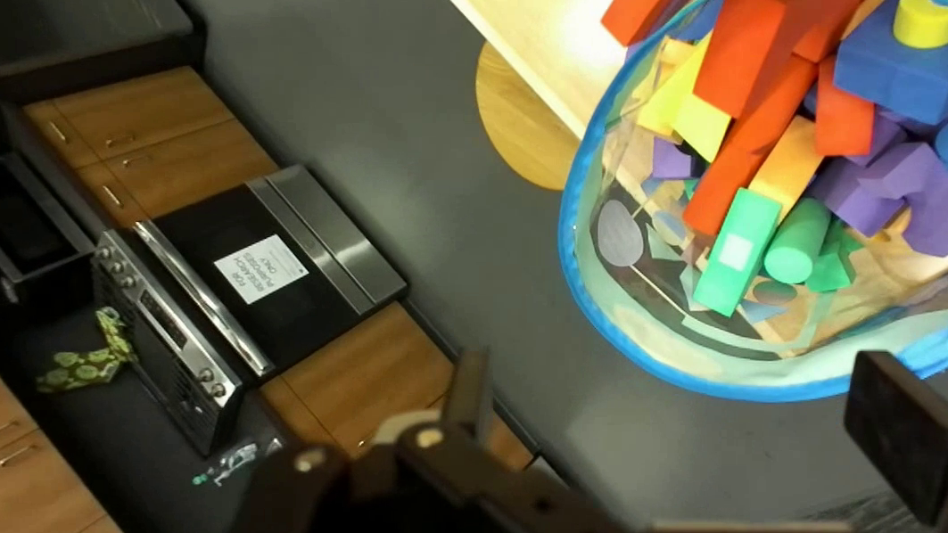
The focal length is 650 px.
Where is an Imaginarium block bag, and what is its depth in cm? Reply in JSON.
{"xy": [818, 201], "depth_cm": 55.3}
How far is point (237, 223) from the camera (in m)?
2.51
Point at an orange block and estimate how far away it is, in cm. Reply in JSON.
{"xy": [845, 112], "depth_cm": 47.4}
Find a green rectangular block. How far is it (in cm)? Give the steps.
Pixel: (754, 213)
Opposite edges: (713, 309), (763, 196)
Size in pixels = sqrt((763 - 713)^2 + (309 - 196)^2) = 124 px
Real size ≈ 10.5 cm
Distance from the camera = focal length * real size / size in pixels = 650 * 10.5 / 124 = 55.0 cm
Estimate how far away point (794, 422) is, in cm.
211.6
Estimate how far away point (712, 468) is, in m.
2.42
